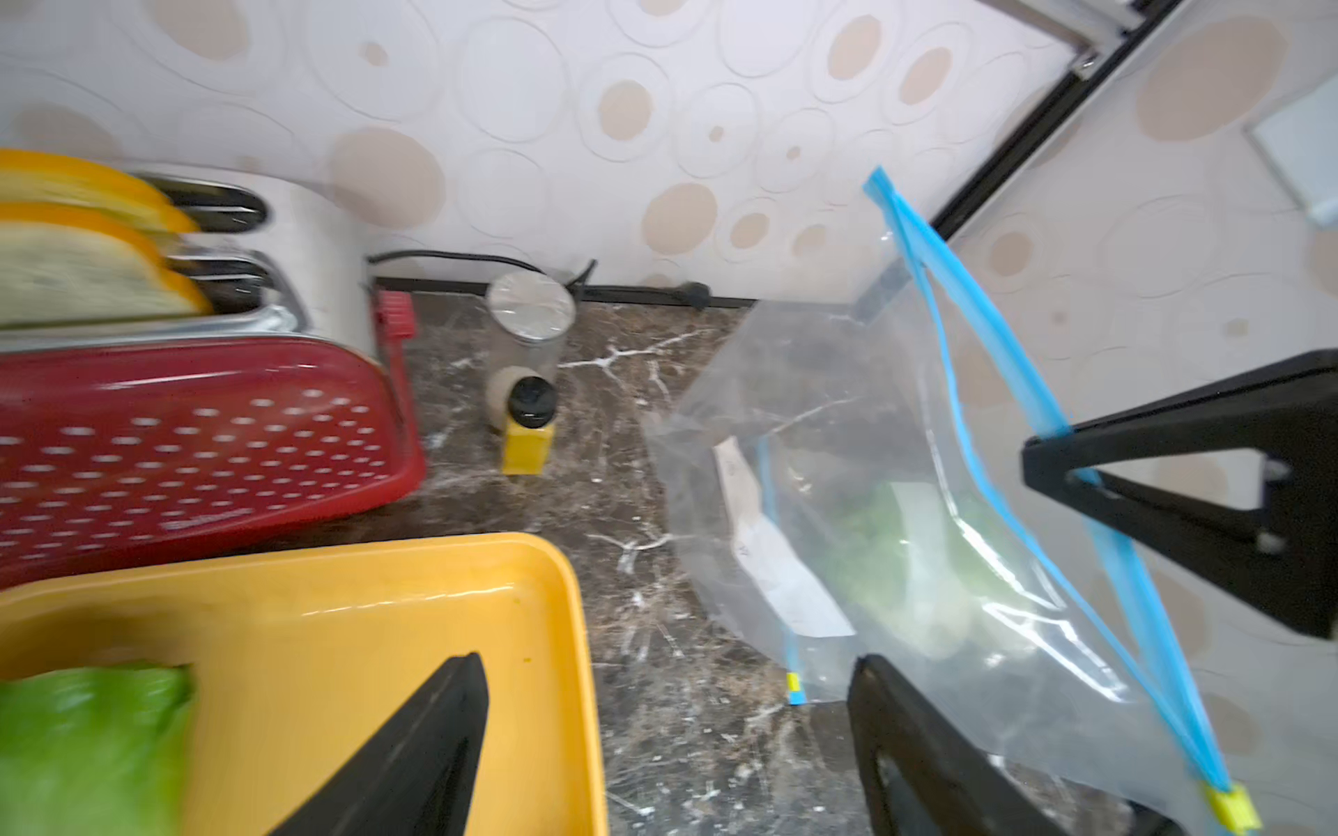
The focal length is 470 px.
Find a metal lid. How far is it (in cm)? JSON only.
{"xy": [532, 306], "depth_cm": 38.5}
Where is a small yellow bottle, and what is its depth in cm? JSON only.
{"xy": [532, 405], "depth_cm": 39.7}
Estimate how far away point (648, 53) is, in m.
0.45
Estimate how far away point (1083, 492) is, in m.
0.17
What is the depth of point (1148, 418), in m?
0.15
